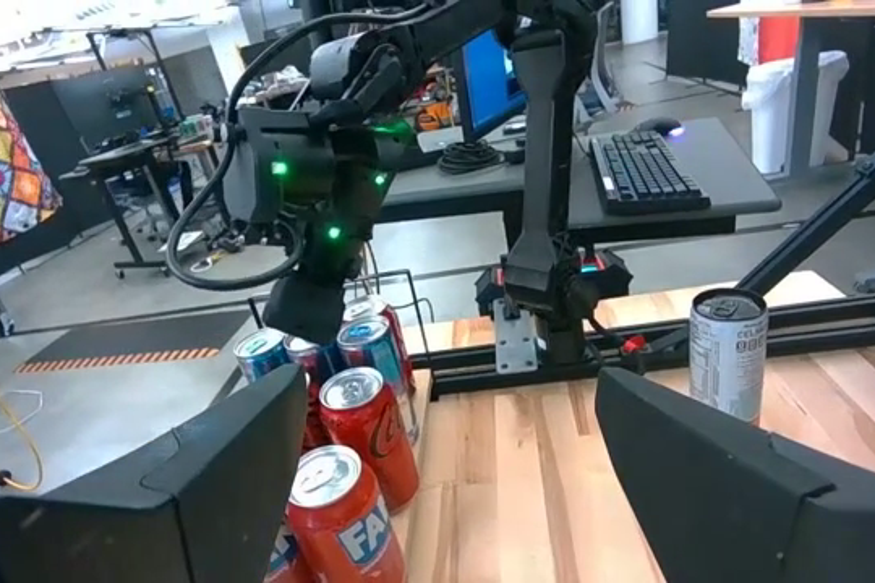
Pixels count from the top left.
| forward distance from the gripper tips along the tool axis to the silver can at <729, 310> | 305 mm |
| the silver can at <729, 310> left or right of hand | right |
